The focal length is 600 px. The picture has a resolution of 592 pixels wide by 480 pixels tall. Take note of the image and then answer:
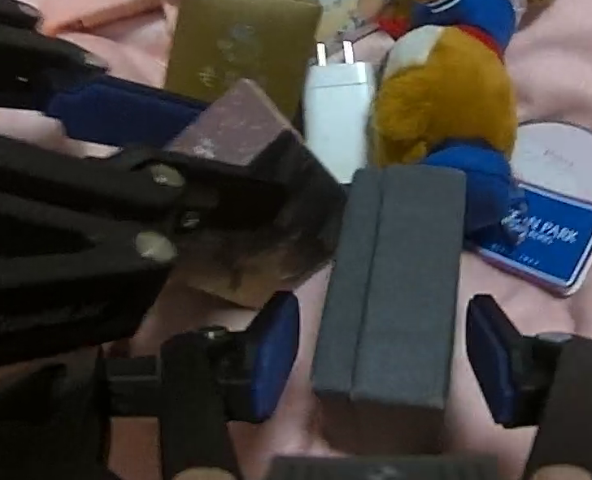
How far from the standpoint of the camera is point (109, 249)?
9.6 cm

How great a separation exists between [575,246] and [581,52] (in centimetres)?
9.8

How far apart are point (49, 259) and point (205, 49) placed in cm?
17.7

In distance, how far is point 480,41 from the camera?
0.730 feet

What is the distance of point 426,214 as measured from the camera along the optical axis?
5.93 inches

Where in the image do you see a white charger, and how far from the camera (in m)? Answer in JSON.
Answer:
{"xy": [340, 114], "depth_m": 0.265}

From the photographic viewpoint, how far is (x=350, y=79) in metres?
0.27

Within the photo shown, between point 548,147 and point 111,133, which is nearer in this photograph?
point 111,133

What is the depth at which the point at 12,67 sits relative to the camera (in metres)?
0.14

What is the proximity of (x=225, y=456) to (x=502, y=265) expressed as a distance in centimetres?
18.6

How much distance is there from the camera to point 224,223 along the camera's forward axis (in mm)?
149

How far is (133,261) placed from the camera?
9.7 centimetres

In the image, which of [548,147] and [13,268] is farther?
[548,147]

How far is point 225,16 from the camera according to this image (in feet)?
0.78

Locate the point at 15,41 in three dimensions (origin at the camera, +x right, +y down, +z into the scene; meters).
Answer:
(-0.072, -0.047, 0.135)

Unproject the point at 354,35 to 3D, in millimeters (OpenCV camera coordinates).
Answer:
(27, -100, 285)

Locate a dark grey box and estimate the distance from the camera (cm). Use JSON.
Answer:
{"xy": [393, 288], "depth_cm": 14.3}

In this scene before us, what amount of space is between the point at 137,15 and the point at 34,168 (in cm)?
21.5

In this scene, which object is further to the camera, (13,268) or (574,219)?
(574,219)

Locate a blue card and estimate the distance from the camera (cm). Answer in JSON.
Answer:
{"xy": [546, 244], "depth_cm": 22.7}
